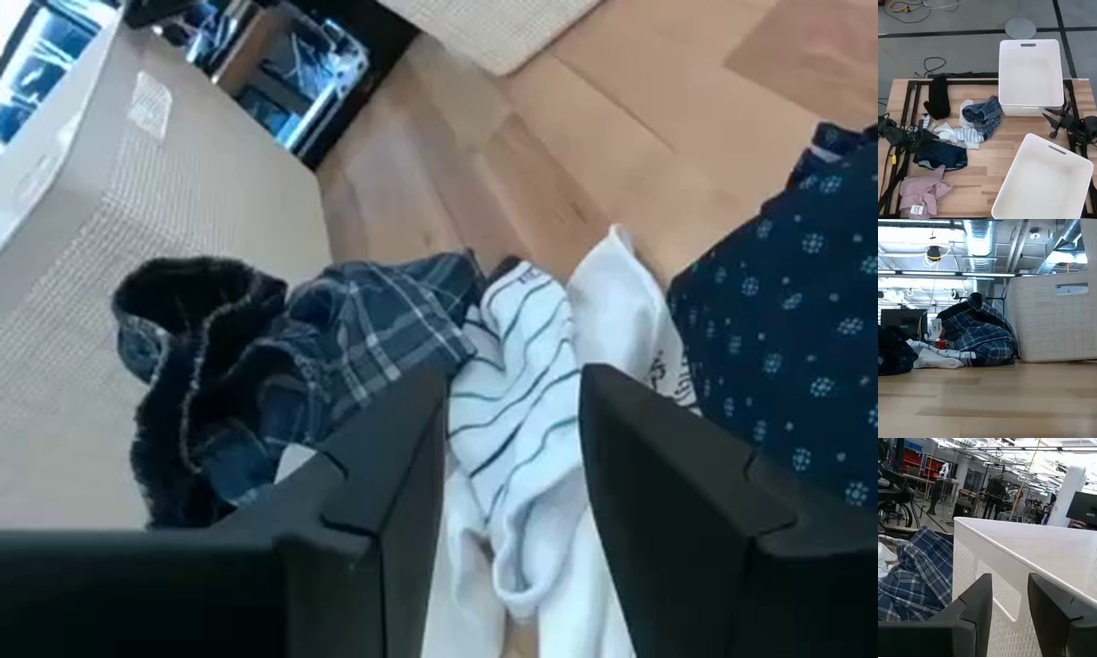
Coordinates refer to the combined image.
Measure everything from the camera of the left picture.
<question>left or right of the jaws: the socks at (x=544, y=373)
Format: JSON</question>
<answer>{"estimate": "right"}</answer>
<question>The socks at (x=544, y=373): how far in front of the fingers, along the direction the hand points in centimeters? Format: JSON</question>
<answer>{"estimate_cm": 17.4}</answer>
